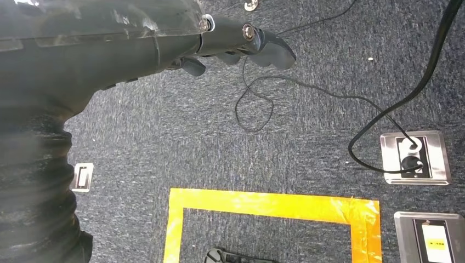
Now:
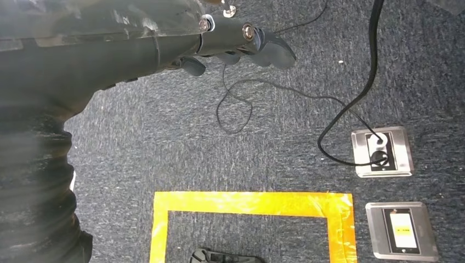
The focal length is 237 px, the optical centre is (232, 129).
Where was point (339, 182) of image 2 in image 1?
[364, 188]
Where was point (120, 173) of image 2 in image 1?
[136, 167]
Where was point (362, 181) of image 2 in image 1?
[390, 188]
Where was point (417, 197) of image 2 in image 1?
[453, 209]
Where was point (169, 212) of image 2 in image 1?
[185, 209]
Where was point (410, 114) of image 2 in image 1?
[449, 118]
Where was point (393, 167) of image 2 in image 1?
[427, 175]
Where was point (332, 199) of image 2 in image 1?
[356, 205]
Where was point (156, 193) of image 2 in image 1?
[172, 190]
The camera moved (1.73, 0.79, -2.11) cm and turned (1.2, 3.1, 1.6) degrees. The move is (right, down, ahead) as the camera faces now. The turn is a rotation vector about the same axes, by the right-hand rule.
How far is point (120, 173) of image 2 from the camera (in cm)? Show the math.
Match in image 1: (136, 167)
Lens distortion: small
Corrected for the turn = (136, 167) rotated by (-1.2, -3.1, -1.6) degrees = (122, 176)
Shift in y = 176 - 173 = 3 px, too small to triangulate
Depth: about 81.0 cm
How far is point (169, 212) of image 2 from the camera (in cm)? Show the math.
Match in image 1: (185, 209)
Lens distortion: small
Corrected for the turn = (185, 209) rotated by (-1.2, -3.1, -1.6) degrees = (173, 217)
Shift in y = 217 - 212 = 5 px, too small to triangulate
Depth: about 69.9 cm
